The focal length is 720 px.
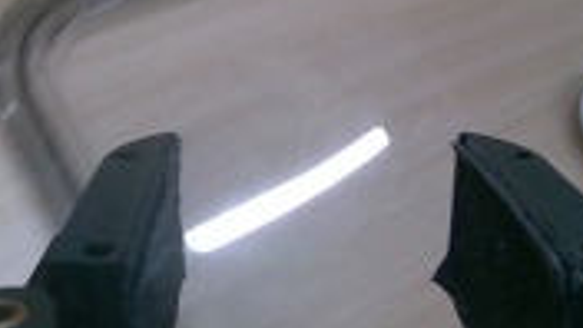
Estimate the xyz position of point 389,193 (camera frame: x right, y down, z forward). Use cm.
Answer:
(2.4, 0.7, 17.9)

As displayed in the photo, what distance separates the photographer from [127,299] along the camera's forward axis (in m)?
0.076

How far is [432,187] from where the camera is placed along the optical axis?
183mm

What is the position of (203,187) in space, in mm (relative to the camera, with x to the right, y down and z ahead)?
(-21, 5, 166)

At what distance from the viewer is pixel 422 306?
168 mm

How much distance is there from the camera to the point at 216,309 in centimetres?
15.4

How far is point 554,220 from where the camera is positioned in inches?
2.88

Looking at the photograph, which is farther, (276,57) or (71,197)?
(276,57)

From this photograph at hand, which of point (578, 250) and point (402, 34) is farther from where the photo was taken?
point (402, 34)

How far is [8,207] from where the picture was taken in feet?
0.495

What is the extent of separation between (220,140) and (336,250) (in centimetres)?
3.8

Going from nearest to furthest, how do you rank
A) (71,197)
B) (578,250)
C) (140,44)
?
(578,250) → (71,197) → (140,44)

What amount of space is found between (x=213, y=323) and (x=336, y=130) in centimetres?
5.8

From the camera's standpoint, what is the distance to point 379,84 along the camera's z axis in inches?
7.57

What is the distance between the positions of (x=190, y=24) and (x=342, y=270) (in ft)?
0.239

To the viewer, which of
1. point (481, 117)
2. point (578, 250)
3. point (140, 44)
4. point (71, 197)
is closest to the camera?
point (578, 250)

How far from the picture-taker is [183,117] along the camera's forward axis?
17.1 centimetres

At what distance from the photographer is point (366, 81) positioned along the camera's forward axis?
0.191 meters

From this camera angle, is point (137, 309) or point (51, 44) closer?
point (137, 309)

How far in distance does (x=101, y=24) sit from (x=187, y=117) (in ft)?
0.107

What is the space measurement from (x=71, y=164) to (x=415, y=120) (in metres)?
0.088

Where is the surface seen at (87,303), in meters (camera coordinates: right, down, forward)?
(-0.022, 0.015, 0.076)

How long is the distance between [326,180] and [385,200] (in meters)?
0.016
